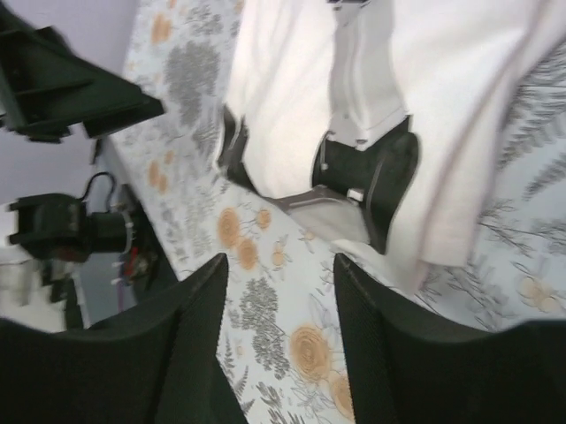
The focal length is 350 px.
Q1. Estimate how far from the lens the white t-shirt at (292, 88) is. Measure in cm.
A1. 22.5

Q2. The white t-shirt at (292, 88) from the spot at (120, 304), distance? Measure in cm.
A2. 52.2

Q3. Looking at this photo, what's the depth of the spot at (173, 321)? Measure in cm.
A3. 7.9

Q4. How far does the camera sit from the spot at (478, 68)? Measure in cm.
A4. 15.0

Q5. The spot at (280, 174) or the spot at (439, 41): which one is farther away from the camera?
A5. spot at (280, 174)

